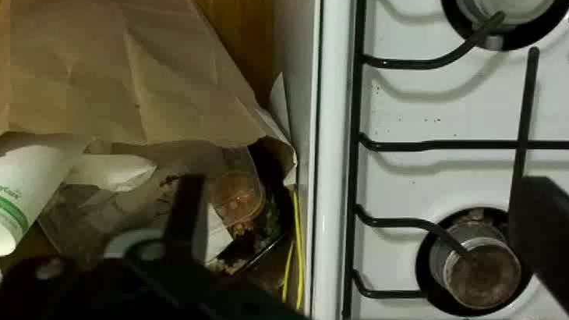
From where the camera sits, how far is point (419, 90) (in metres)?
0.443

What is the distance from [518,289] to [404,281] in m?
0.098

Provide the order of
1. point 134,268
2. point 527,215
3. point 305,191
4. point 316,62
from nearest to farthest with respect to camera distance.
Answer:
point 134,268, point 527,215, point 316,62, point 305,191

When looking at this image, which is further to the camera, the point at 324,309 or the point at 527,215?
the point at 324,309

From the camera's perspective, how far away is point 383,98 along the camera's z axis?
17.43 inches

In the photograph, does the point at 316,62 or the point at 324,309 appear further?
the point at 324,309

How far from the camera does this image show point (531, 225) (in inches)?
6.04

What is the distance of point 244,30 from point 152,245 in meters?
1.098

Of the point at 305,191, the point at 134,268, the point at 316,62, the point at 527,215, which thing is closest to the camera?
the point at 134,268

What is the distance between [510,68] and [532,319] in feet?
0.729

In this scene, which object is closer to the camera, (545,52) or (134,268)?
(134,268)

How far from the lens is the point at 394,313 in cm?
50.1

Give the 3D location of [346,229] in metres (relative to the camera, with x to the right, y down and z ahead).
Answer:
(0.049, 0.055, 0.461)

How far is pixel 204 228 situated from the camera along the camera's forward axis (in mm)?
145

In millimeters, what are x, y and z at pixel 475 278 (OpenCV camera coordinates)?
(151, 94, 471)

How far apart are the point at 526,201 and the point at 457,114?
1.005ft

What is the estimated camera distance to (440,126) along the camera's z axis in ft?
1.486

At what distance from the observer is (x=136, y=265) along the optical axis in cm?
11.0

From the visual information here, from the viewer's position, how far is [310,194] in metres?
0.448

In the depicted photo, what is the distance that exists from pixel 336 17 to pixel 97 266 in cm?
32.0

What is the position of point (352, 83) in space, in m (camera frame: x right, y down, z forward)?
(0.050, -0.057, 0.427)

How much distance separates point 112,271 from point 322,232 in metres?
0.340

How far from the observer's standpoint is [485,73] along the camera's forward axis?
44.3 cm
